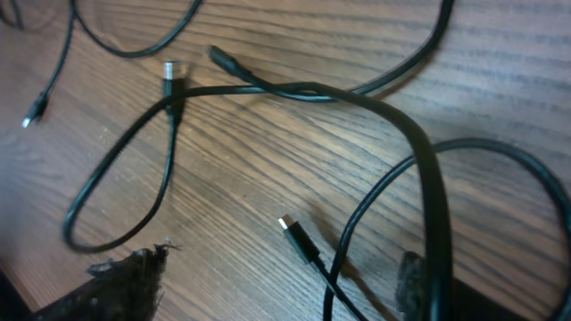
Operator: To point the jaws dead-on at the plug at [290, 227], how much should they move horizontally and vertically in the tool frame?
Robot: 0.2 inches to the right, 1.3 inches down
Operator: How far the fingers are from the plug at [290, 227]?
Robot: 2.7 inches
